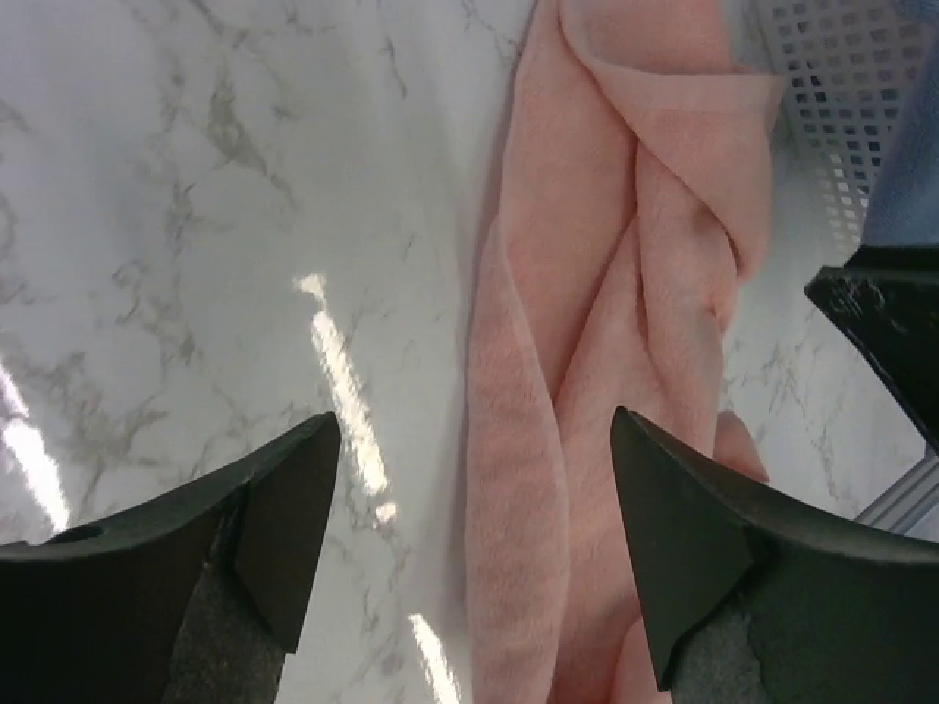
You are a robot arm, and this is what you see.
Please say whether the white perforated basket at pixel <848, 55> lies to the right of the robot's hand. (yes/no)
yes
Looking at the image, does the pink towel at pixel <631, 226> sit to the right of the end effector? (yes/no)
yes
How much approach distance remains between the fingertips and the white perforated basket at pixel <848, 55> (cm)?
23.4 centimetres
